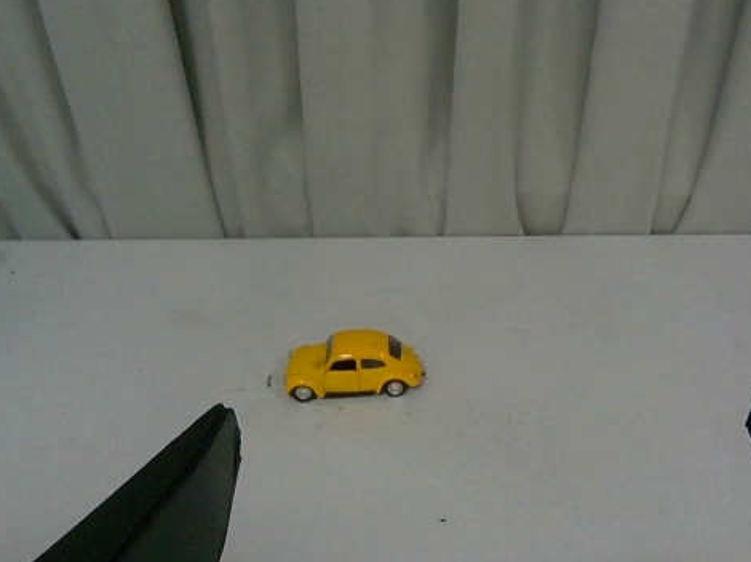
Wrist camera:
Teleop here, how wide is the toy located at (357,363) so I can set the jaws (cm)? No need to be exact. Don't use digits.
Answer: Five centimetres.
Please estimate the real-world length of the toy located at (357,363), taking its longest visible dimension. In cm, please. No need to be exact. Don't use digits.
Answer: Ten centimetres.
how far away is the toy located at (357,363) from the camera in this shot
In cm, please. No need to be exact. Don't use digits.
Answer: Forty-five centimetres.
